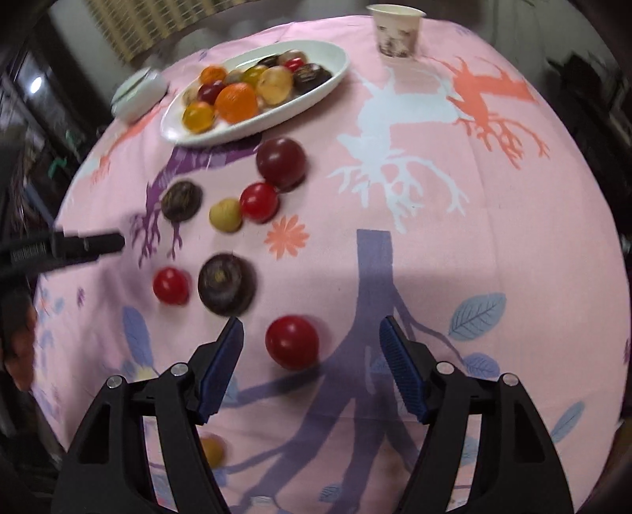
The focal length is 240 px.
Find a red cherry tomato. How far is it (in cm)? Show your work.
Pixel: (290, 336)
Opposite edges: (265, 343), (318, 343)
Size in the image = 318 − 265 = 53 px
True size ≈ 3.0 cm
Distance from the camera = focal length × true size ÷ size in the image = 240 × 3.0 ÷ 53 = 13.6 cm
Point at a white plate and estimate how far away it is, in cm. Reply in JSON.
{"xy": [330, 56], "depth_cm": 24.2}
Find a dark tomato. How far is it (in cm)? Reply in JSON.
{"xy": [170, 282], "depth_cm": 15.8}
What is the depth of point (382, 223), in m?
0.163
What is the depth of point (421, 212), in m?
0.159
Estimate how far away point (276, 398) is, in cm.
13.5
